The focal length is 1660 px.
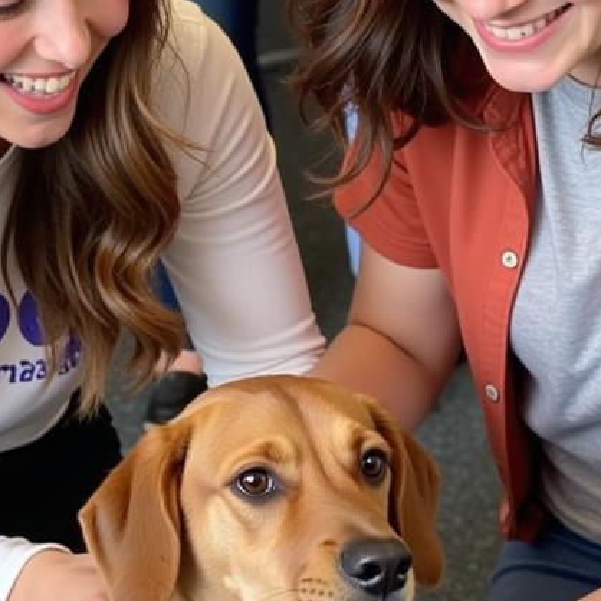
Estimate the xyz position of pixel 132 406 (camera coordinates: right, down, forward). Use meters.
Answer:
(-0.29, 0.18, 2.86)

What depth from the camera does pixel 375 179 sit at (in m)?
1.58

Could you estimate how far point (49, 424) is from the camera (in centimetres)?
176

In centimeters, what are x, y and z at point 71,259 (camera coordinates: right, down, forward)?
(-21, -4, 156)

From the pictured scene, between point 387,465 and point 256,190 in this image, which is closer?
point 387,465

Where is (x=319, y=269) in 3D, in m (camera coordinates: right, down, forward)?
(0.04, -0.06, 3.36)

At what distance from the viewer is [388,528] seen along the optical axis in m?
1.25

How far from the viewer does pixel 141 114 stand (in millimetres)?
1498

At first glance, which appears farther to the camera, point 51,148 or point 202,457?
point 51,148

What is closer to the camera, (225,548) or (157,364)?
(225,548)

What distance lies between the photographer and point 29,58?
54.1 inches

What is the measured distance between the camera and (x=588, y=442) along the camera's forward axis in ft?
5.15

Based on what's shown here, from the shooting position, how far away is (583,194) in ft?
4.76

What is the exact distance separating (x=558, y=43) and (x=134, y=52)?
0.40 metres

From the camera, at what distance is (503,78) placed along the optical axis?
132 centimetres

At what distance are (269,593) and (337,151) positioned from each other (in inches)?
22.3

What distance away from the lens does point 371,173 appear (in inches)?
62.2

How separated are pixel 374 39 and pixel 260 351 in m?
0.41

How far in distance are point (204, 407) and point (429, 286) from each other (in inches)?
15.3

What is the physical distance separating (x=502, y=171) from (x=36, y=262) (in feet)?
1.47

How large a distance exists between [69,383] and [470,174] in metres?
0.49
